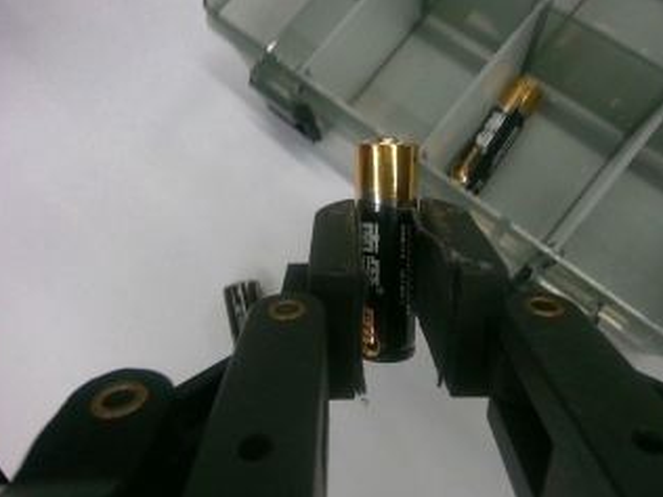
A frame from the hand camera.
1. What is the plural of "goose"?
The plural of "goose" is "geese".
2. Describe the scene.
A black gripper holds a black and gold battery above a white surface. A clear plastic box with compartments sits at the upper right, with another battery inside it. A further small dark cylindrical item is partly hidden behind the left side of the gripper.
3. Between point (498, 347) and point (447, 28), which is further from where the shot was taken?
Point (447, 28)
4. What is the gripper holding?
The gripper is holding a black and gold battery upright between its jaws.
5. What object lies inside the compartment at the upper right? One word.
Battery
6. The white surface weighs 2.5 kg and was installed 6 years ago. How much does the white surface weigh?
2.5 kg
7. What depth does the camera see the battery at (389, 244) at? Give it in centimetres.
9.4 cm
